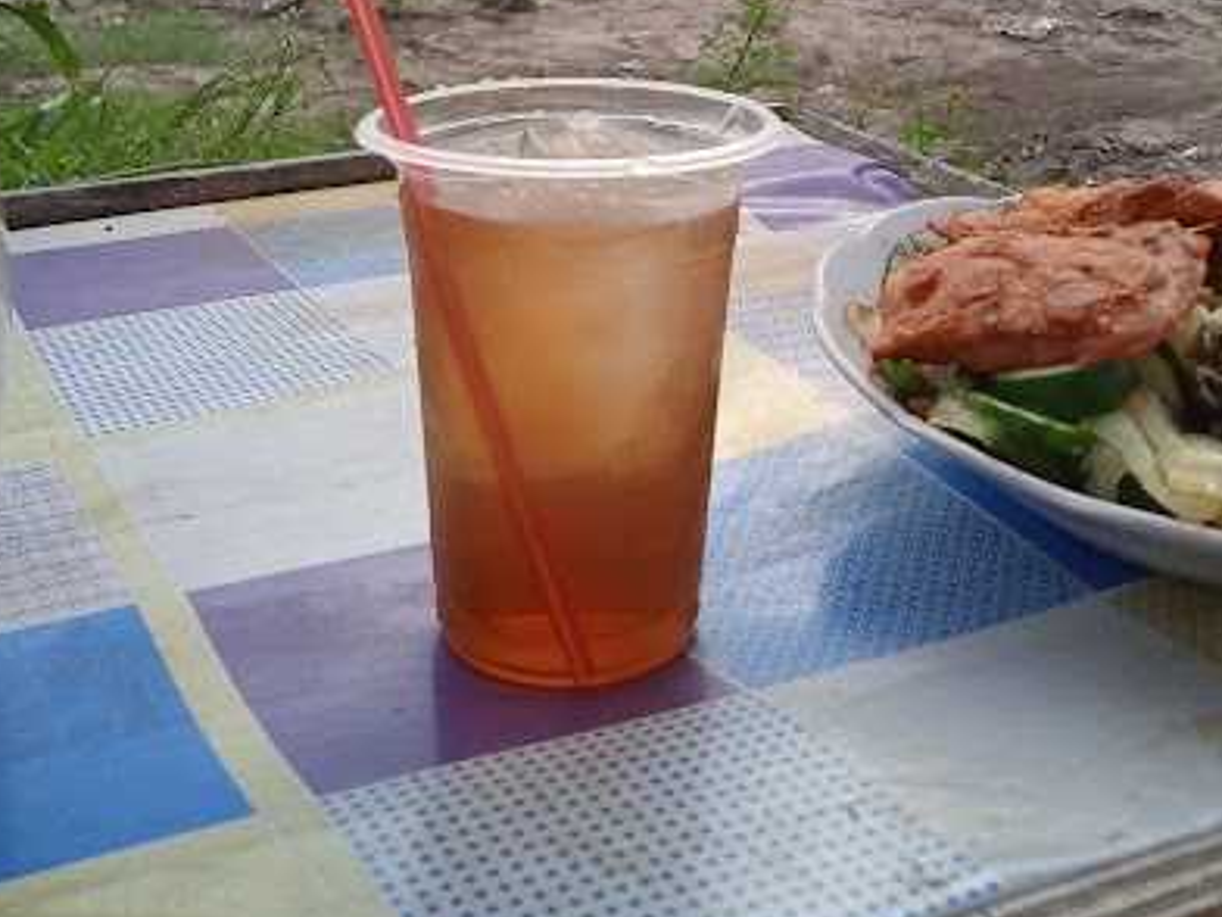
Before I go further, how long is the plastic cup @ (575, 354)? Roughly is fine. ~11 centimeters
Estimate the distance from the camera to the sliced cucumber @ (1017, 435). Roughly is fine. ~55 centimeters
